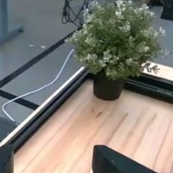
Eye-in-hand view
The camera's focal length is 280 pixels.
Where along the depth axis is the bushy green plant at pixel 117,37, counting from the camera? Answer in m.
0.56 m
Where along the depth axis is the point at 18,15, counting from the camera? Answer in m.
3.59 m
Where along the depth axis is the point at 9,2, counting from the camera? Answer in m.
4.02 m
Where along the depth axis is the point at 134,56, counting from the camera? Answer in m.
0.56 m
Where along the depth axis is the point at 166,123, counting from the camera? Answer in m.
0.62 m
